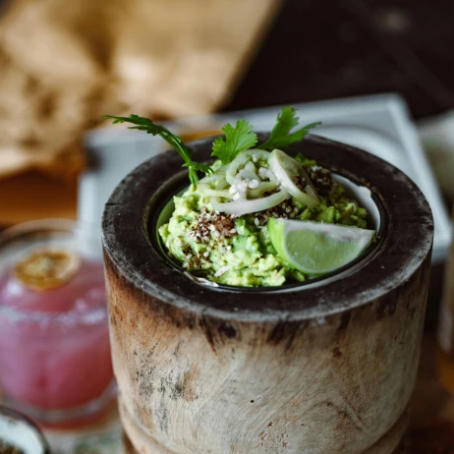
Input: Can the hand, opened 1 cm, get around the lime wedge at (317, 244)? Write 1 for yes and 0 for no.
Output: 0
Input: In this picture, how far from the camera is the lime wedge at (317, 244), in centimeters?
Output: 55.0 cm
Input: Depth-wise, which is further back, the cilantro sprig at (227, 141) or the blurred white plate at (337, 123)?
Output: the blurred white plate
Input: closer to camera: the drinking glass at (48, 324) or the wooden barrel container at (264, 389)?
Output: the wooden barrel container
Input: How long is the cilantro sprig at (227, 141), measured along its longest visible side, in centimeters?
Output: 9.0 cm
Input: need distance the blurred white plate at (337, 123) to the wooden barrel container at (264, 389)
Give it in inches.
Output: 13.8 in
